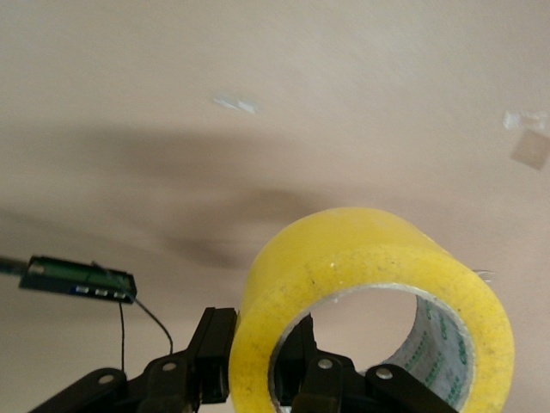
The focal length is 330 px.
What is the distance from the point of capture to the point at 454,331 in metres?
0.118

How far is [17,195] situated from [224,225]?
0.149 meters

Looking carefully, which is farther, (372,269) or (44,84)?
(44,84)

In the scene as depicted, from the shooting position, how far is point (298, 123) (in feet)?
0.764

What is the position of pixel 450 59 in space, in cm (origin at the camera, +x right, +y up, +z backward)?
(11.8, 10.3, -22.5)

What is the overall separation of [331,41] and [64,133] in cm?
18.9

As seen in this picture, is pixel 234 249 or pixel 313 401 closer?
pixel 313 401

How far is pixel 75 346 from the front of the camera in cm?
28.0

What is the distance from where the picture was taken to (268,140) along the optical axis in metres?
0.235

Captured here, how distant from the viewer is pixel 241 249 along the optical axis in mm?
261

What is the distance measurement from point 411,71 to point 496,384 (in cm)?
19.2

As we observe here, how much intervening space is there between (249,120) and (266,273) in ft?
0.462

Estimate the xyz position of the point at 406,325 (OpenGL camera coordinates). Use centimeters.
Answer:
(11.6, -10.3, -29.7)

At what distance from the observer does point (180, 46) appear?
21.2cm

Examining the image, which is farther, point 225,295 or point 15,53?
point 225,295

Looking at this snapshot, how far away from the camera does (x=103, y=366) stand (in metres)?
0.289

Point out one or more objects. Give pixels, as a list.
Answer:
- see-through yellow tape roll (369, 283)

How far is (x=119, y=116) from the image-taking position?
224mm
